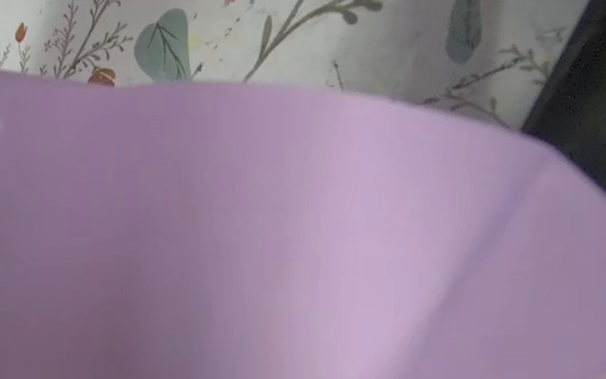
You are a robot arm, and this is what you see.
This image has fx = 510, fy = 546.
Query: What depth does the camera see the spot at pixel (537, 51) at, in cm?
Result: 14.1 cm
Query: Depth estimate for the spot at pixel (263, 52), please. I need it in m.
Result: 0.156 m
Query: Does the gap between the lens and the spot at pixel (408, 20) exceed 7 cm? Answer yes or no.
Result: Yes
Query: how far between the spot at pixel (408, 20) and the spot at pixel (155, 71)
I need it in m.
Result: 0.069 m
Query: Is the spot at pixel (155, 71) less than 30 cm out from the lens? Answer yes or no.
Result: Yes
